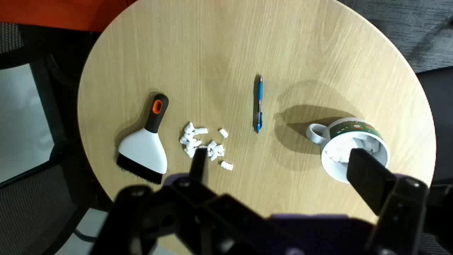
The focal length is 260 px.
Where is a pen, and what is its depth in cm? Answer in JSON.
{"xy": [259, 98], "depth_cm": 57.0}
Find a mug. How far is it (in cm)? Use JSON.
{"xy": [357, 128], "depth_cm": 48.7}
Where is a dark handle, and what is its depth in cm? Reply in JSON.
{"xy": [156, 114], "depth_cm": 62.2}
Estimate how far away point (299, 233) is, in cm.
8.7
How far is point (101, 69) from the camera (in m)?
0.630
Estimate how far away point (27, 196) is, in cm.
127.4
